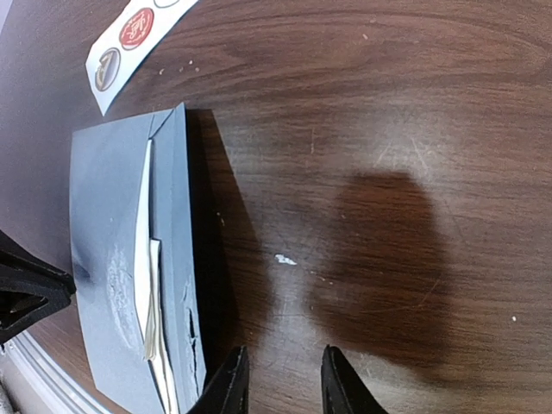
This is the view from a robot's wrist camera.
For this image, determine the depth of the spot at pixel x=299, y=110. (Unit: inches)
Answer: Roughly 4.6 inches.
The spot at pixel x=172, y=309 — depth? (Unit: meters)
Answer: 0.147 meters, roughly.
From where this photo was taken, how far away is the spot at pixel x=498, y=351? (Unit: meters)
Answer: It's 0.087 meters away.
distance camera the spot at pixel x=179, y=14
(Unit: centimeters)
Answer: Roughly 14.2 centimeters.
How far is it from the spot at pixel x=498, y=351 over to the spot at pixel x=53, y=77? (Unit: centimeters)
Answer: About 38.5 centimeters.
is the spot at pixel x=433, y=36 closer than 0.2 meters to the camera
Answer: Yes.
